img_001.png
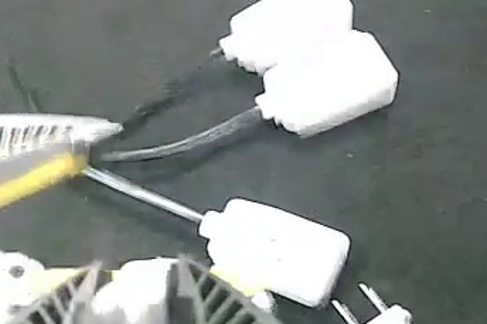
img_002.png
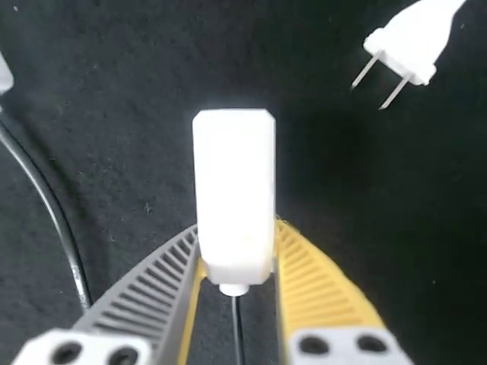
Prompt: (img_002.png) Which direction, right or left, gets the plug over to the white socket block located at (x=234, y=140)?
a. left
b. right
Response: a.

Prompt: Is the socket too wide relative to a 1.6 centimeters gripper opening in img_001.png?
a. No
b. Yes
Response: b.

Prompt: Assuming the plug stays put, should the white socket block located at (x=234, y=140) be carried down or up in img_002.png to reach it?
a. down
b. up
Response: b.

